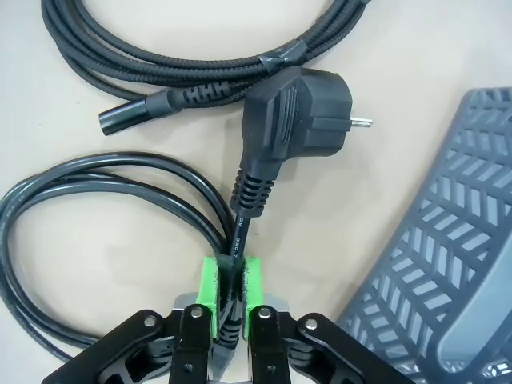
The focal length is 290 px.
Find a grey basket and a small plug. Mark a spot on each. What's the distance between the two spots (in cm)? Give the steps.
Grey basket: pixel (430, 308), depth ≈ 11.3 cm
Small plug: pixel (298, 111), depth ≈ 9.9 cm
Offset in the image plane ≈ 10.6 cm
Depth offset = 11.3 - 9.9 = 1.4 cm
Straight-line distance = √(offset in the image plane² + depth offset²) = √(10.6² + 1.4²) = 10.7 cm
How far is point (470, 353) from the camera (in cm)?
8.0
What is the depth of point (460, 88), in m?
0.139
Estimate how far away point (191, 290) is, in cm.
15.9
